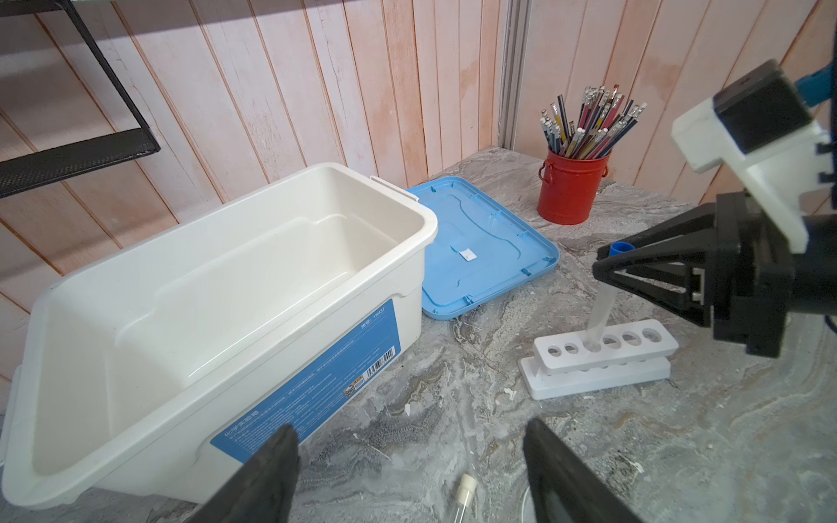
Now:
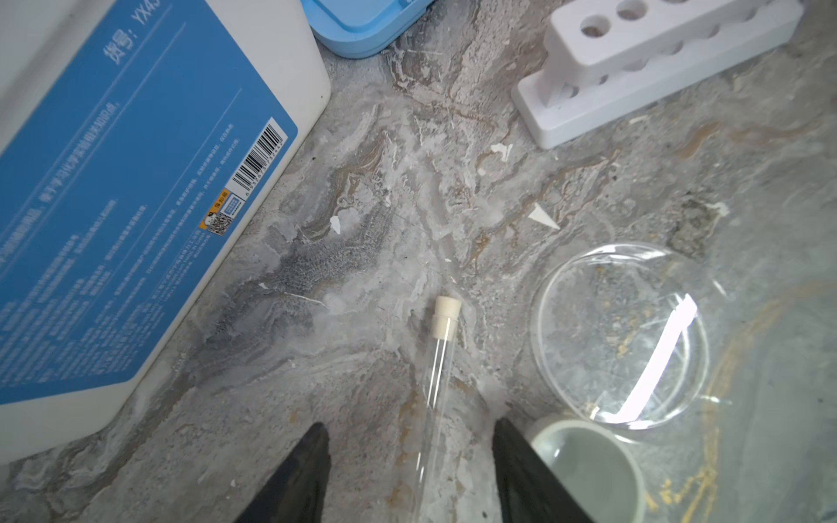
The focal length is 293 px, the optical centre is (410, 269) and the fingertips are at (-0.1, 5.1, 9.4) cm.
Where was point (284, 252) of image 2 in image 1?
[373, 417]
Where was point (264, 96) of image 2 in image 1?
[395, 337]
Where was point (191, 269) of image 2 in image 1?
[327, 413]
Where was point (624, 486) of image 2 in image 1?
out of view
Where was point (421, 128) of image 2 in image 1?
[466, 367]
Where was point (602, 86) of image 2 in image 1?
[565, 374]
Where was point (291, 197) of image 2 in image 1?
[385, 385]
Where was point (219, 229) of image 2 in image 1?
[348, 394]
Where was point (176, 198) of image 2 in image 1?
[345, 376]
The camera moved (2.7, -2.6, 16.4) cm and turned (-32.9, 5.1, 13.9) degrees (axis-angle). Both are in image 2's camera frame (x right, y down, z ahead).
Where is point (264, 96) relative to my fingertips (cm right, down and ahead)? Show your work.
Match in image 1: (395, 337)
Lens distortion: small
With the camera's turn undone = (395, 337) rotated by (32.9, -5.1, -13.9) degrees = (363, 170)
Disparity in x = 363 - 264 = 99 px
Pixels from centre = 363 - 410 = -47 px
Depth = (focal length × move right - pixels from centre × move ahead) / disparity = (293 × 2.7 - (-47) × 16.4) / 99 = (791.1 - (-770.8)) / 99 = 1561.9 / 99 = 15.8 cm
Right of the camera ≈ -7.8 cm
Down from the camera ≈ -8.7 cm
Offset = (right, down, depth) - fingertips = (-7.8, -8.7, 15.8) - (-0.1, 5.1, 9.4) = (-7.7, -13.8, 6.4) cm
Between the fingers? no
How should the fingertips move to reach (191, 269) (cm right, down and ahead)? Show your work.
Match in image 1: (327, 413)
Lens distortion: small
With the camera's turn undone = (327, 413) rotated by (32.9, -5.1, -13.9) degrees = (323, 254)
Disparity in x = 323 - 191 = 132 px
Pixels from centre = 323 - 410 = -87 px
Depth = (focal length × move right - pixels from centre × move ahead) / disparity = (293 × 2.7 - (-87) × 16.4) / 132 = (791.1 - (-1426.8)) / 132 = 2217.9 / 132 = 16.8 cm
Right of the camera = (x - centre x) × depth / focal length = (191 - 410) × 16.8 / 293 = -12.6 cm
Down from the camera = (y - centre y) × depth / focal length = (269 - 269) × 16.8 / 293 = 0.0 cm
Offset = (right, down, depth) - fingertips = (-12.6, 0.0, 16.8) - (-0.1, 5.1, 9.4) = (-12.5, -5.1, 7.4) cm
Between the fingers? no
